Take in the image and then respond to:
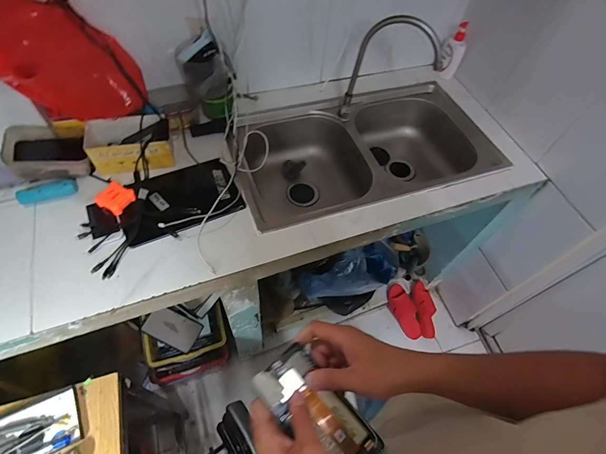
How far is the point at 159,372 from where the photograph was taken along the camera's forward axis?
1.117m

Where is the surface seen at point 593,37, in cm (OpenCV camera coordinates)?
(79.6, -52.1, 92.7)

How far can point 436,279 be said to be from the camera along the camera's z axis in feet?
4.788

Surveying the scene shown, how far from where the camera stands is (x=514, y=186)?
919 millimetres

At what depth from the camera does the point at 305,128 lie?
3.594 feet

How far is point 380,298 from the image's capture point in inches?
59.36

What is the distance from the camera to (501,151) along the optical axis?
0.977m

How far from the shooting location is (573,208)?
92.2cm

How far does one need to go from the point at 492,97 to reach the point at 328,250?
1.130 meters

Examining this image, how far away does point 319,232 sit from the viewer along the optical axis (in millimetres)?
819

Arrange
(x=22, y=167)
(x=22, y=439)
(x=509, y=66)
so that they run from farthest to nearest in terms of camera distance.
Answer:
(x=509, y=66) → (x=22, y=167) → (x=22, y=439)

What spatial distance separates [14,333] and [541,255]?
1427 millimetres

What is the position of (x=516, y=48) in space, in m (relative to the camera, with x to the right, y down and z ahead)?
(0.730, -0.613, 1.156)

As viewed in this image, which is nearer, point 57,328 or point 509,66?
point 57,328

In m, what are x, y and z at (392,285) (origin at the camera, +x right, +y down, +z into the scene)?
(0.396, 0.258, 1.499)

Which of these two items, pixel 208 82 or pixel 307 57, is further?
pixel 307 57

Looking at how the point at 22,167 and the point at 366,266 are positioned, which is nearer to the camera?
the point at 22,167

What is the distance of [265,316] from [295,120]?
0.746m

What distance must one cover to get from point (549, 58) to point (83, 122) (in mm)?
1395

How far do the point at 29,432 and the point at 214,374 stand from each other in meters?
0.754

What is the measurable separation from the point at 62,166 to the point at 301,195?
0.631m

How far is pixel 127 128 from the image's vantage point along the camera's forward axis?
85.0cm

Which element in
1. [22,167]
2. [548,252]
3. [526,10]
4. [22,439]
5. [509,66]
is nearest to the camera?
[22,439]
